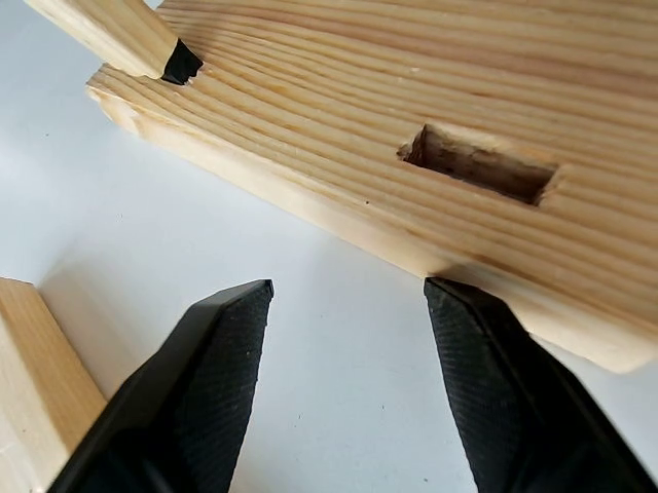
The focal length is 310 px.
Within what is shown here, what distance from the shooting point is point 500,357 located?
0.194 feet

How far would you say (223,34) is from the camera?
0.140 m

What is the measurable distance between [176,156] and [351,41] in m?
0.102

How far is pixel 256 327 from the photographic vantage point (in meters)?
0.088

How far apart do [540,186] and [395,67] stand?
2.41 inches

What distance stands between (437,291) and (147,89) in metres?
0.150

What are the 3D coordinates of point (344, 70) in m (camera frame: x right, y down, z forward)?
(0.002, -0.071, 0.112)

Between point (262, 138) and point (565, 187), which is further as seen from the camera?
point (262, 138)

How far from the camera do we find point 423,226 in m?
0.085

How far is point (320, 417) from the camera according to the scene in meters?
0.100

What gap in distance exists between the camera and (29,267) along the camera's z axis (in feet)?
0.508

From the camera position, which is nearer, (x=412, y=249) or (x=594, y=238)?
(x=594, y=238)

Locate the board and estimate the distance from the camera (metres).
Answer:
(411, 91), 0.101 metres

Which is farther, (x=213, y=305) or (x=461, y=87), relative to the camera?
(x=461, y=87)

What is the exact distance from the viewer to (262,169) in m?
0.114

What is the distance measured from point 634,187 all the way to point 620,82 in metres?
0.032

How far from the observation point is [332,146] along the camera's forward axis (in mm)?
102

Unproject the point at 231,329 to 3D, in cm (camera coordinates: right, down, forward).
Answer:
(-2.5, 1.4, 7.1)
